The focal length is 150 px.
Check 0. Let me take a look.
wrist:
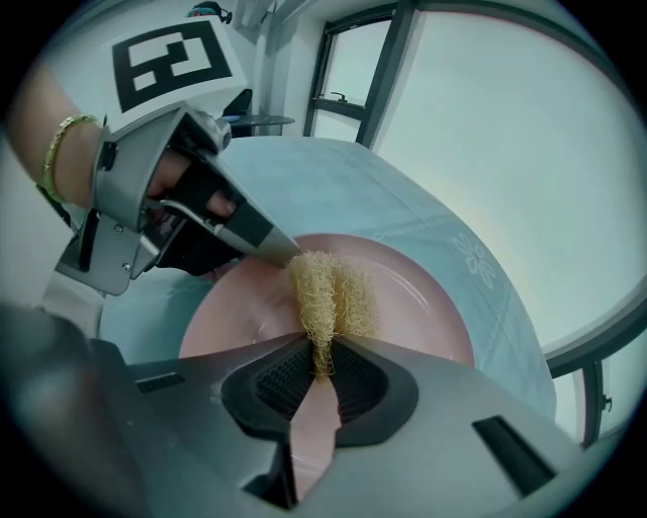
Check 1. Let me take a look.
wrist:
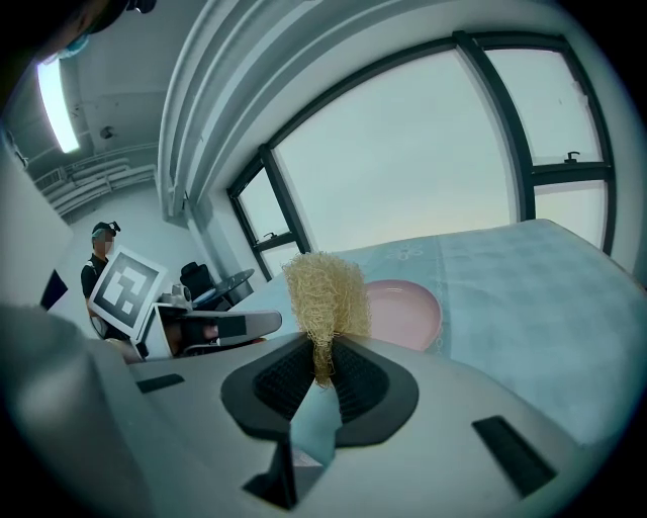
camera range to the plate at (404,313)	12 inches
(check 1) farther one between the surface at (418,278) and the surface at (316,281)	The surface at (418,278)
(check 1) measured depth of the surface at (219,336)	5 inches
